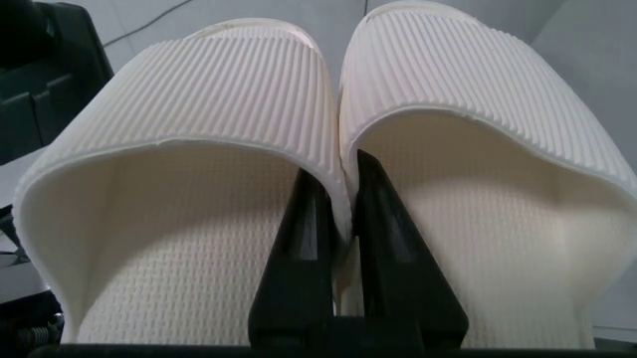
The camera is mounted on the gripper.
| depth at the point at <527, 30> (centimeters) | 42.3 |
